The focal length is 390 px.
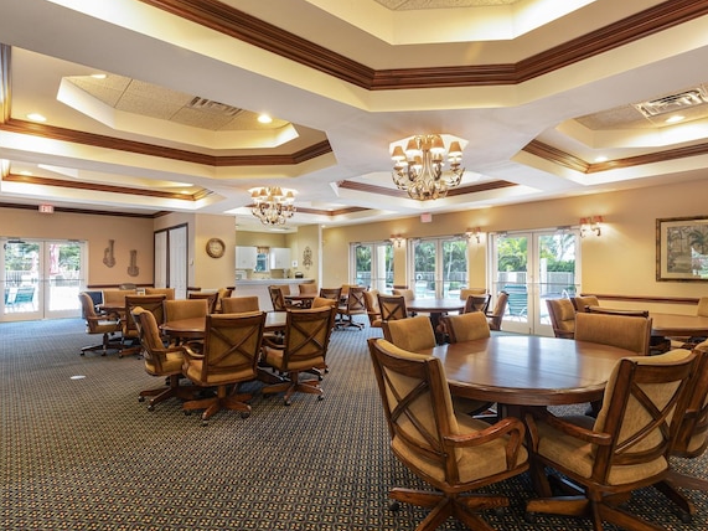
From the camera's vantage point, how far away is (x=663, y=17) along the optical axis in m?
2.30

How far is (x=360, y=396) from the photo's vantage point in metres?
4.01

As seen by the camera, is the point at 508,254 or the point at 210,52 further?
the point at 508,254

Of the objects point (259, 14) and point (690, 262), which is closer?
point (259, 14)

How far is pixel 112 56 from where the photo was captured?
99.5 inches

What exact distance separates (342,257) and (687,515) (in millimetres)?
10438

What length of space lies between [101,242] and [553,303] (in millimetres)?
11148

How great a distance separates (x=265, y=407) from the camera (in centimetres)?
375

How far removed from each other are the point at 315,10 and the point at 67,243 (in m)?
10.8

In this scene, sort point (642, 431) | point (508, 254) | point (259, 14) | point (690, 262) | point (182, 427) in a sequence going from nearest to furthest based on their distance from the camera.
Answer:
point (642, 431) → point (259, 14) → point (182, 427) → point (690, 262) → point (508, 254)

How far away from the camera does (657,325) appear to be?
3.85m

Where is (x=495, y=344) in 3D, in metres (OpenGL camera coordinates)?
(1.11, -0.62, -2.98)

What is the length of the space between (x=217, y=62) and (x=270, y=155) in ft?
10.2

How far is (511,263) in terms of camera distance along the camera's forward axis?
8.18 meters

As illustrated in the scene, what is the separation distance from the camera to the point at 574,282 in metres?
7.18

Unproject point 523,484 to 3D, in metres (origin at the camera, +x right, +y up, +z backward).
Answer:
(1.05, -1.35, -2.34)

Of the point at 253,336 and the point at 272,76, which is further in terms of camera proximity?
the point at 253,336

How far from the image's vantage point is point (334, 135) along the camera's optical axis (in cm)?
391

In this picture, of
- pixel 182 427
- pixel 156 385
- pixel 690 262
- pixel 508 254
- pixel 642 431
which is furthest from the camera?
pixel 508 254

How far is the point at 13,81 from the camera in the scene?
3573 mm

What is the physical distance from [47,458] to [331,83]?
3404 mm

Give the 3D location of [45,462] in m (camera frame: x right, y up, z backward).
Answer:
(-2.12, -1.35, -2.76)

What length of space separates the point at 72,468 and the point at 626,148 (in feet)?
21.5
